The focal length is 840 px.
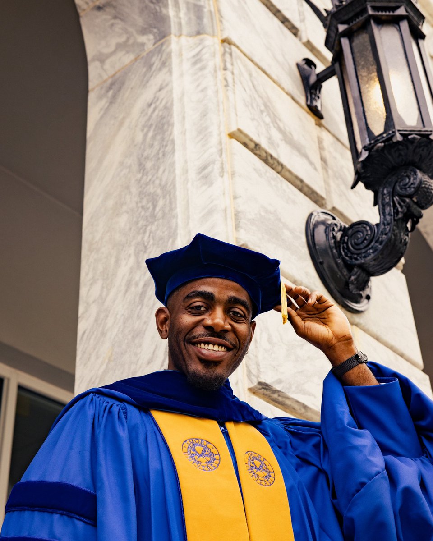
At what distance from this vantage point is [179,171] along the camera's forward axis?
329cm

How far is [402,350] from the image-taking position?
394cm

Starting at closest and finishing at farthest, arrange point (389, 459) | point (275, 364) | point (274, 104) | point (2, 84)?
1. point (389, 459)
2. point (275, 364)
3. point (274, 104)
4. point (2, 84)

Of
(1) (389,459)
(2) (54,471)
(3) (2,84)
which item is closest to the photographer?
(2) (54,471)

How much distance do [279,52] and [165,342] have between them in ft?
6.06

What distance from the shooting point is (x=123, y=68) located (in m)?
3.91

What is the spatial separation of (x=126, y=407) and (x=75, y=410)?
142 millimetres

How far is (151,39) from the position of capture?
377 cm

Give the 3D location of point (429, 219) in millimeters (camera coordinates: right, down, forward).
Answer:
(1412, -339, 5574)

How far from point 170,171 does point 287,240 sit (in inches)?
22.1

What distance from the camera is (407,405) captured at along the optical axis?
2494 millimetres

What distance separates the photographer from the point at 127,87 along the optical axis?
3814mm

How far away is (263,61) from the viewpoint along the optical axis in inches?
153

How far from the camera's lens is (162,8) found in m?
3.72

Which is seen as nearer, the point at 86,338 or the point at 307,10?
the point at 86,338

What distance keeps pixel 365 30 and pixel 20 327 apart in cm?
320

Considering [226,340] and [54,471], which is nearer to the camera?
[54,471]

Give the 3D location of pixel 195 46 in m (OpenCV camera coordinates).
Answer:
(-0.09, -0.98, 3.66)

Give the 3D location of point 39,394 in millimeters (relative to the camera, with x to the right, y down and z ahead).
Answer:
(-1175, 827, 5598)

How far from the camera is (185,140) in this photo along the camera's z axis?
3.36 meters

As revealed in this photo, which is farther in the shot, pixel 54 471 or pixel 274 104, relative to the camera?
pixel 274 104

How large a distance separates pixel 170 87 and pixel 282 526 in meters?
1.99

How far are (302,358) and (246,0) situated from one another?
1.83 meters
